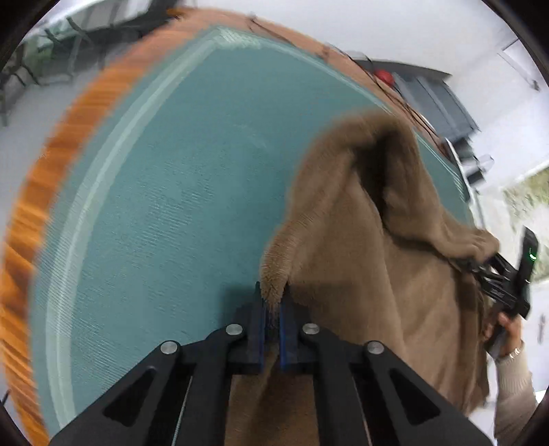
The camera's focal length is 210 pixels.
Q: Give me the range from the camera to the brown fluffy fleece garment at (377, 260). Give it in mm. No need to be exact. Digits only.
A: 130
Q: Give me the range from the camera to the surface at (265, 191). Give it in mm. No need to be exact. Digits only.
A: 167
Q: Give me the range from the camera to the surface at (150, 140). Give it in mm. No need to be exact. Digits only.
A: 144
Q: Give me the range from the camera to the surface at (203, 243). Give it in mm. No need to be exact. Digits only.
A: 139
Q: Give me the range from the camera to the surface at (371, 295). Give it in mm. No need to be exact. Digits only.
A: 123
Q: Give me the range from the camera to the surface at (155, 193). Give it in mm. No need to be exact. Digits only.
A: 135
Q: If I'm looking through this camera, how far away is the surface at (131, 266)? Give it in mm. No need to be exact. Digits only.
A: 117
